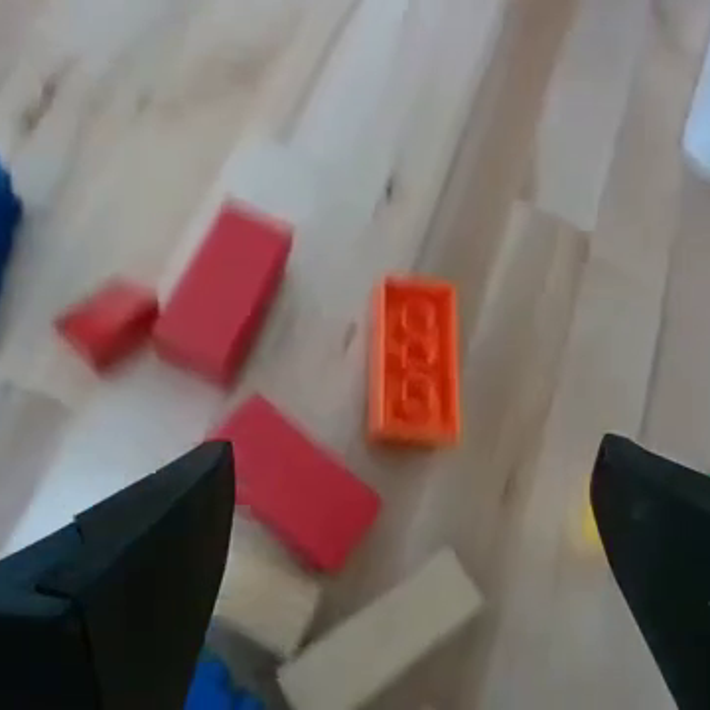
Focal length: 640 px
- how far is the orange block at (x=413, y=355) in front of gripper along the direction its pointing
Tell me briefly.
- Estimated 146 mm.
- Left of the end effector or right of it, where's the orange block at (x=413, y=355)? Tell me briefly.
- From what I can see, right.
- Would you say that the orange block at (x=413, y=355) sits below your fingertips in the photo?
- No.
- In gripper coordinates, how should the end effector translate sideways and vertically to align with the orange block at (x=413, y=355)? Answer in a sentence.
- You'd move 14 mm right and 30 mm down.
